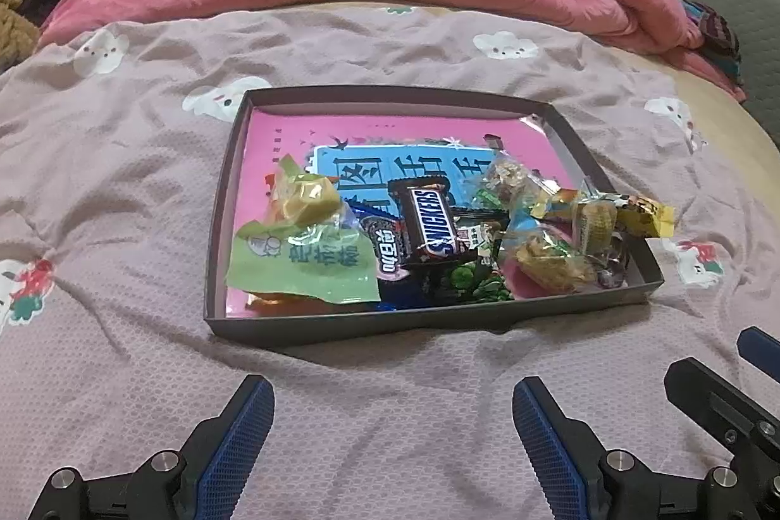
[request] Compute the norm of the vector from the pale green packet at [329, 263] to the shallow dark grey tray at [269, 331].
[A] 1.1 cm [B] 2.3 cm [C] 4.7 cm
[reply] [C]
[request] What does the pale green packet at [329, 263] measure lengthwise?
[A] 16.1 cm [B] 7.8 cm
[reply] [B]
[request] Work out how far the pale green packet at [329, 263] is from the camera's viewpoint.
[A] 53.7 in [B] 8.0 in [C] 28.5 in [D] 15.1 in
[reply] [B]
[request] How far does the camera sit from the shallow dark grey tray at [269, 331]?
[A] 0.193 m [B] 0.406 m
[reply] [A]
